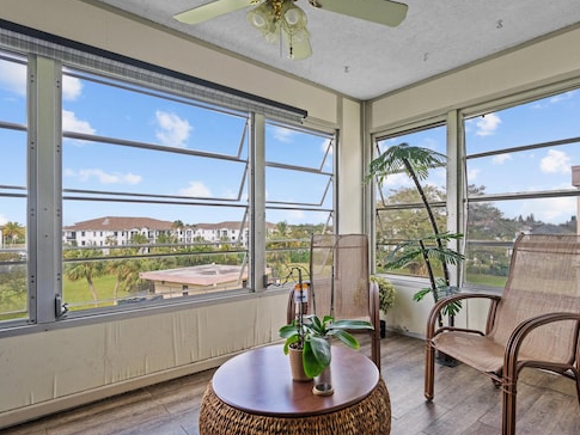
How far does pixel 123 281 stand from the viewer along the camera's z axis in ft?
9.05

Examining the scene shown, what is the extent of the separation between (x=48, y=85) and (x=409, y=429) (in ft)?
10.6

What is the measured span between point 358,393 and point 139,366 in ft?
6.34

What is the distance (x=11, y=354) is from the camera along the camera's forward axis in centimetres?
225

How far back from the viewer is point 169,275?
9.62 ft

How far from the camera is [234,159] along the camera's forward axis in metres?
3.36

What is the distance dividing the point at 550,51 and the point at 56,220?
4092 millimetres

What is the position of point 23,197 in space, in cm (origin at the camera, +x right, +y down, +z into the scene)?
(-173, -12, 239)

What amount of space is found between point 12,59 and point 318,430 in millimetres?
2888

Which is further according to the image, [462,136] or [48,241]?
[462,136]

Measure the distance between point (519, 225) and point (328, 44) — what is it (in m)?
2.42

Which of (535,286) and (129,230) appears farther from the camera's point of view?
(129,230)

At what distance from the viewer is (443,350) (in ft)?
6.81

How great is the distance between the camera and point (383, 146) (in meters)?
4.28

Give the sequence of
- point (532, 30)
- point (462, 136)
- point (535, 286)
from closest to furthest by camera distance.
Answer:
point (535, 286)
point (532, 30)
point (462, 136)

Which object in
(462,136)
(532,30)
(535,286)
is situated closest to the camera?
(535,286)

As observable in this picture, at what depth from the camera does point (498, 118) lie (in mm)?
3118

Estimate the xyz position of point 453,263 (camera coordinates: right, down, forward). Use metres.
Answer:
(1.50, 0.42, 2.90)

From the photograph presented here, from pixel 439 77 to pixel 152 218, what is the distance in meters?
3.20

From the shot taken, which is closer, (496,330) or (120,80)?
(496,330)

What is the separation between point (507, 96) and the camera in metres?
2.98

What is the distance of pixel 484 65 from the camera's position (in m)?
3.13

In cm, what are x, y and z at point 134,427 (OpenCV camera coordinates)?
(-96, 131, 215)
